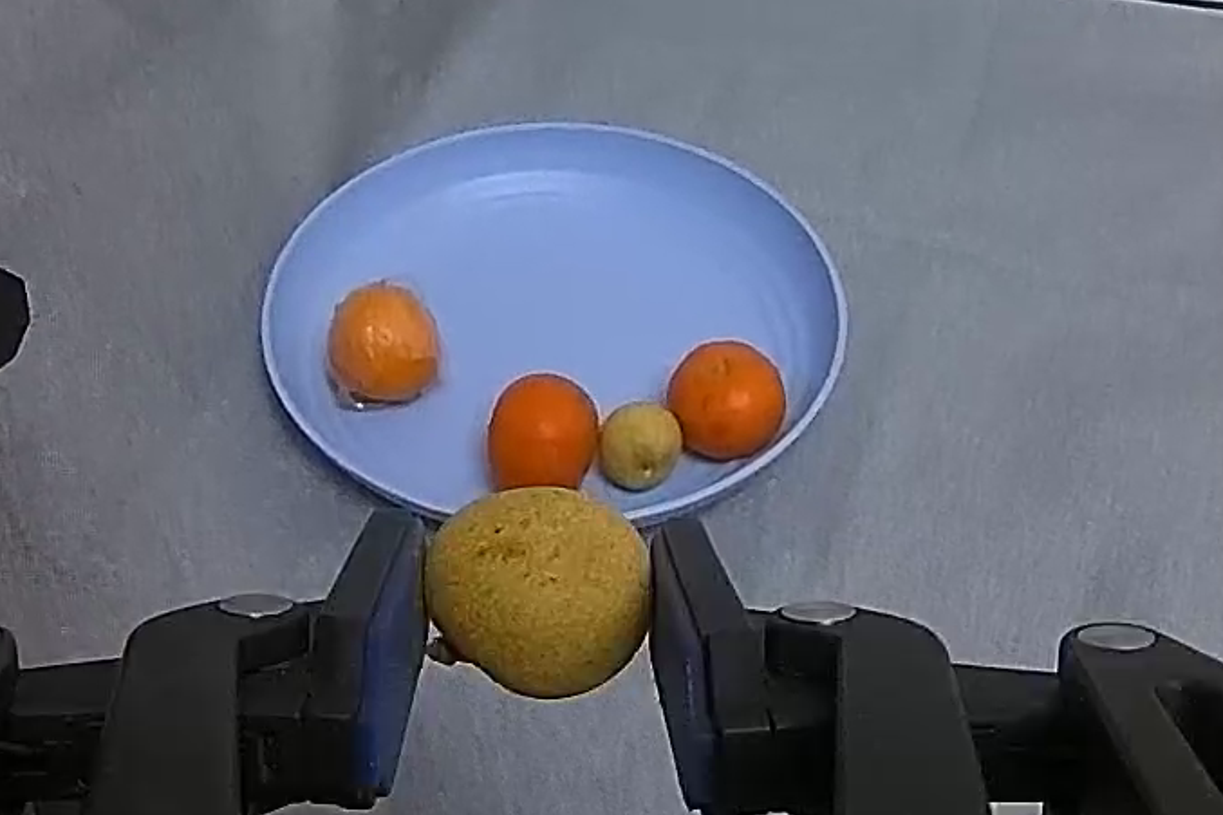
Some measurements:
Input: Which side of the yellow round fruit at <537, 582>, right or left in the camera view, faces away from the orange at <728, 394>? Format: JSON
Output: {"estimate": "left"}
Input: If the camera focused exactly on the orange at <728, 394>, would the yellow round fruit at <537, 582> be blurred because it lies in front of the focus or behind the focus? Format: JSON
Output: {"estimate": "in front of the focus"}
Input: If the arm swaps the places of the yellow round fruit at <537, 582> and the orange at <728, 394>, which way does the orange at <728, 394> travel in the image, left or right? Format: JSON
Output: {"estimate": "left"}
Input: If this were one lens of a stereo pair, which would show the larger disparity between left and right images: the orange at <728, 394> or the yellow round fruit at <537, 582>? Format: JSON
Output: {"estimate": "the yellow round fruit"}
